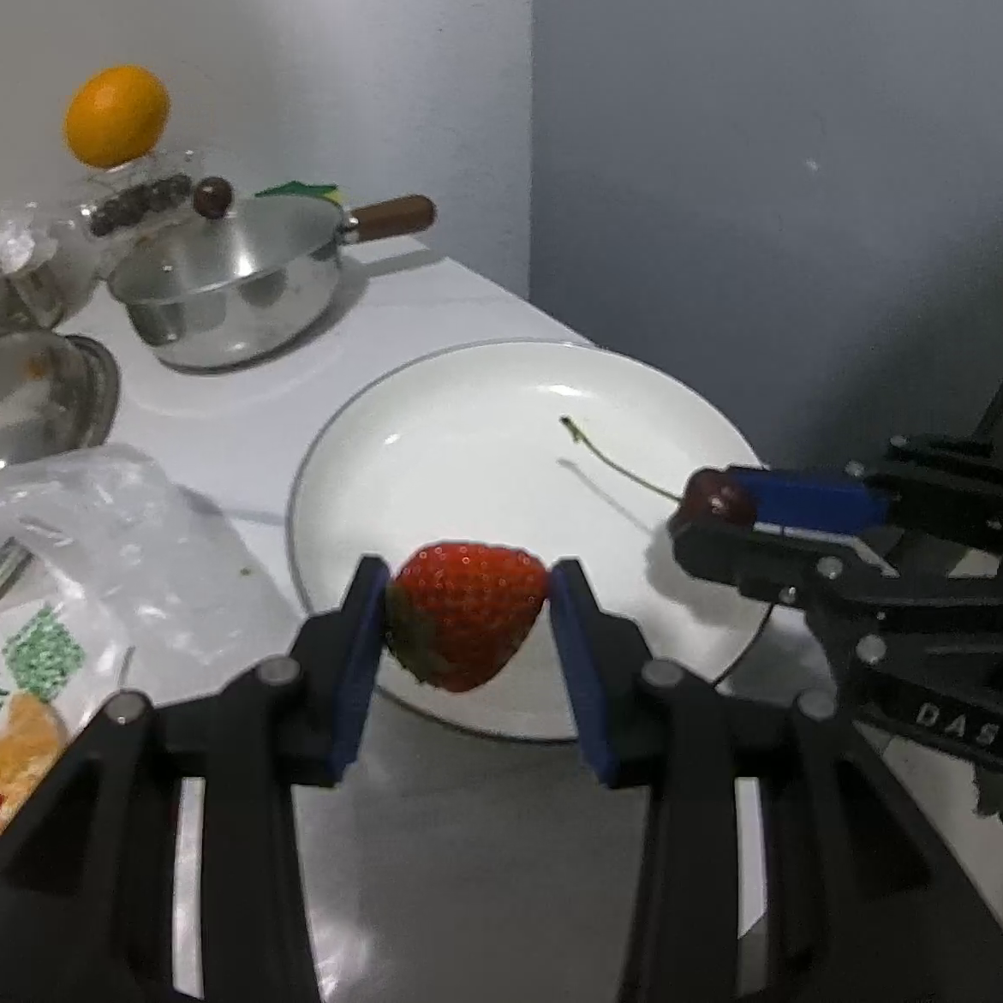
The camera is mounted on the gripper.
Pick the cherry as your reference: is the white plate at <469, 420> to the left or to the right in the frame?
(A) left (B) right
(A)
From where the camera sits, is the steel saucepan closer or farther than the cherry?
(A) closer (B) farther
(B)
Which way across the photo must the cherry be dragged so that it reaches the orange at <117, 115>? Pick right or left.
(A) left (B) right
(A)
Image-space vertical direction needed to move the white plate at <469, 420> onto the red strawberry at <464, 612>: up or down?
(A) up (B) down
(B)
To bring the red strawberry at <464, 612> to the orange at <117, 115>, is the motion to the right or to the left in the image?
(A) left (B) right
(A)
